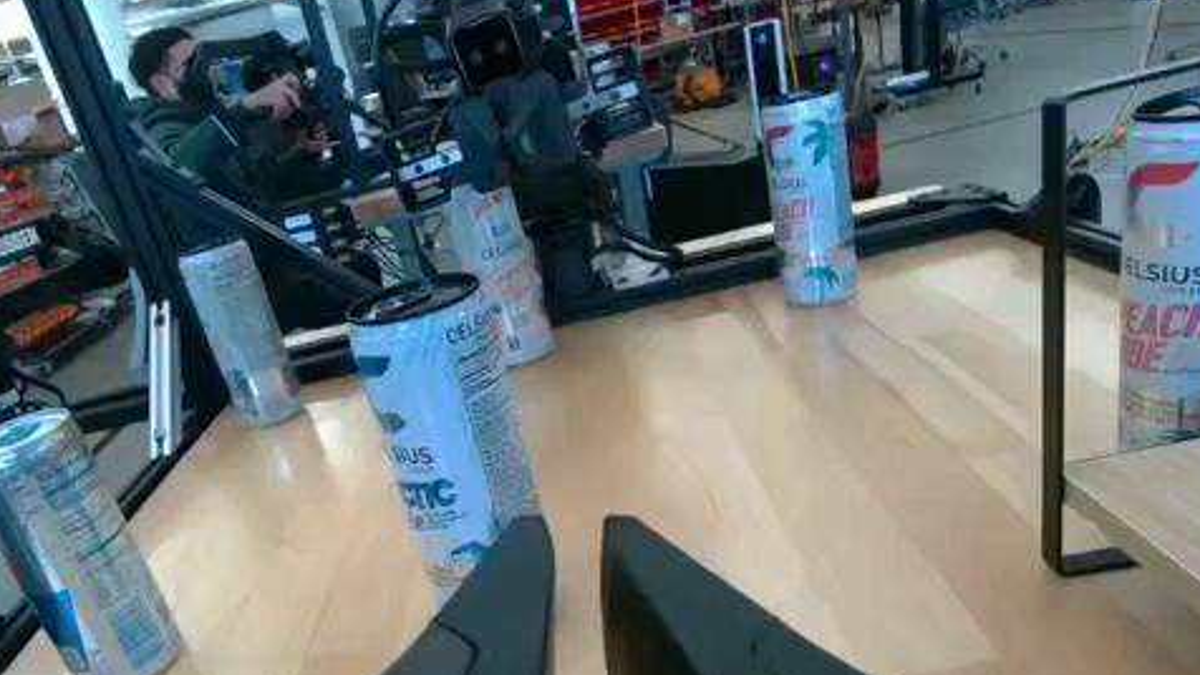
Q1. If you packed items into a bag while scanning the picture left to right, would the silver canned beverage at pixel 225,283 go in after the pale canned beverage at pixel 800,117?
A1. No

Q2. If you swept your eyes up from the bottom edge of the picture, which of the pale canned beverage at pixel 800,117 or the silver canned beverage at pixel 225,283 would you come to first?
A2. The silver canned beverage

Q3. Scanning the image column by column from left to right, which do you reach first, the silver canned beverage at pixel 225,283 or the pale canned beverage at pixel 800,117?
A3. The silver canned beverage

